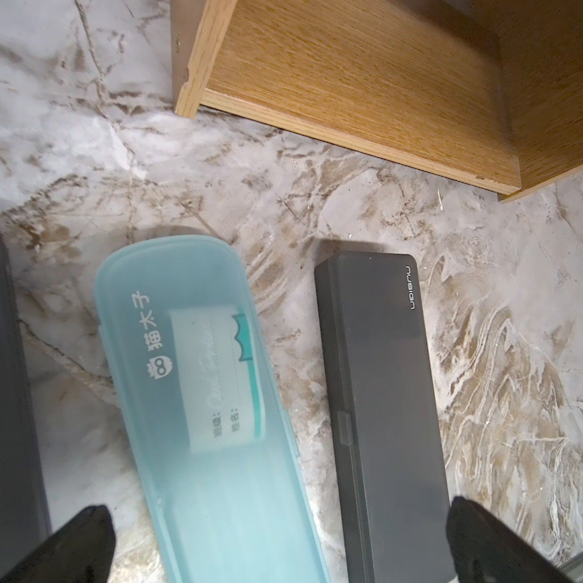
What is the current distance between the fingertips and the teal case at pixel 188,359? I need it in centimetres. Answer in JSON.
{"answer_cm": 8.8}
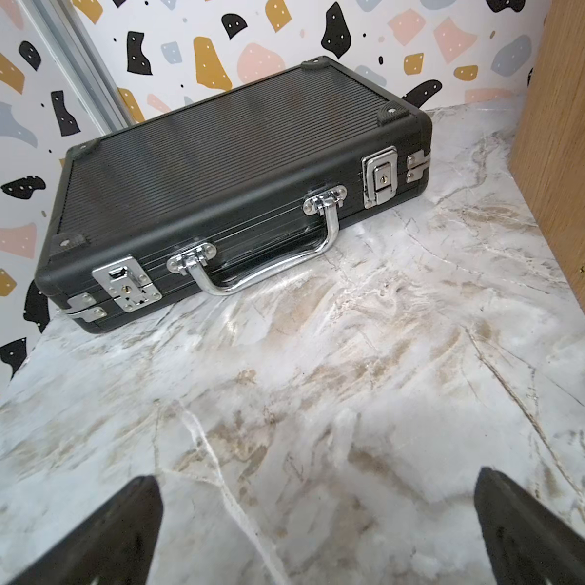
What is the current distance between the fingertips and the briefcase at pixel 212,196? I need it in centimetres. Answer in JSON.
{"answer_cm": 19.4}
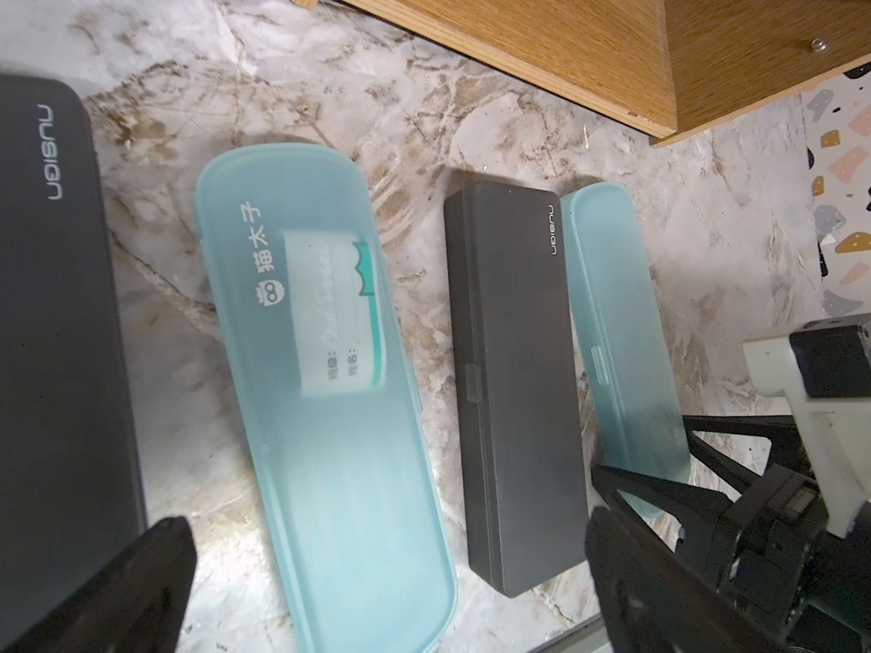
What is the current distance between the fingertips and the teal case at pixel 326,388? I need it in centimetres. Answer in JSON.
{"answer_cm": 7.8}
